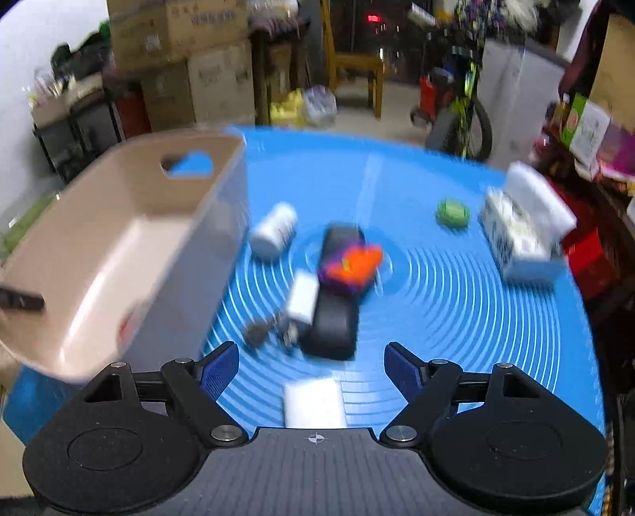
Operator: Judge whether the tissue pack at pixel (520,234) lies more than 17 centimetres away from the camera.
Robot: yes
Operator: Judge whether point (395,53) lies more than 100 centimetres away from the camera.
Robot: yes
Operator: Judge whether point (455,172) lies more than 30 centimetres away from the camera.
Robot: yes
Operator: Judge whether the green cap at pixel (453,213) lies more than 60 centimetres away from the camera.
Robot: no
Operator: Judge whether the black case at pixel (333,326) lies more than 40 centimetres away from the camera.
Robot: no
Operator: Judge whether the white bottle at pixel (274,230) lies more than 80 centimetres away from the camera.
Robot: no
